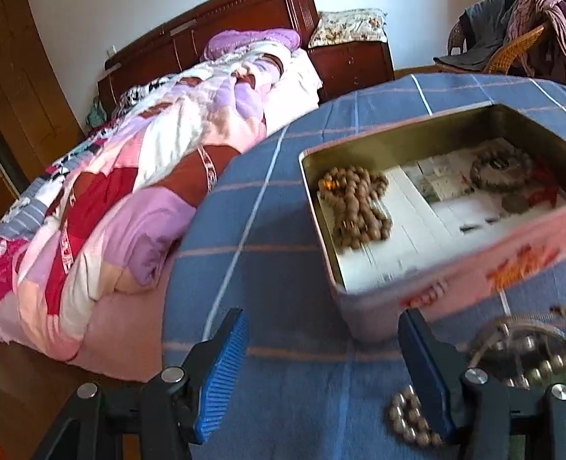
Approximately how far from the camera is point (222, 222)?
277 mm

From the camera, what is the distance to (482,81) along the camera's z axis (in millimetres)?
339

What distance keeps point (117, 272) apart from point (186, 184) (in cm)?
19.8

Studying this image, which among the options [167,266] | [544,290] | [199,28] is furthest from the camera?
[199,28]

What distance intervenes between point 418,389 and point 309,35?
219.5 centimetres

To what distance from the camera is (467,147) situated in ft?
0.810

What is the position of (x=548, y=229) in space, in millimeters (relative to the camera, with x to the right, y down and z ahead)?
(136, -1, 116)

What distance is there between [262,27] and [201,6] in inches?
22.47

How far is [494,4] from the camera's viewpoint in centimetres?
86.6

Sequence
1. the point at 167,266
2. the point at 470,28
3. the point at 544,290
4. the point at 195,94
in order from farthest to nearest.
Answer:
the point at 470,28 → the point at 195,94 → the point at 167,266 → the point at 544,290

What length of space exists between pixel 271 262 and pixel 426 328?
0.142 meters

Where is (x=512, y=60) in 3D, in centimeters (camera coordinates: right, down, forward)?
(76.2, -59.9, 72.4)

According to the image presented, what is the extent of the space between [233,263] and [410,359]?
163mm

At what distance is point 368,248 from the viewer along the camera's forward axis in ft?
0.672

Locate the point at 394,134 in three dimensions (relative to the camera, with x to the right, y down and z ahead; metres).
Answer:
(0.090, -0.080, 0.236)

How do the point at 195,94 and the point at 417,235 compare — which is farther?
the point at 195,94

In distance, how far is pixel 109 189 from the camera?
0.696 m

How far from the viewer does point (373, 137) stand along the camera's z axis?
0.238 m

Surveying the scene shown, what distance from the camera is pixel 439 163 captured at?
0.245 metres

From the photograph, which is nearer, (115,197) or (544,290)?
(544,290)

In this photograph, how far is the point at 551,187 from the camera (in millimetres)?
170

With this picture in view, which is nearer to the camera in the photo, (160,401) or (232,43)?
(160,401)

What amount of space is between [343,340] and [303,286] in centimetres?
4.9
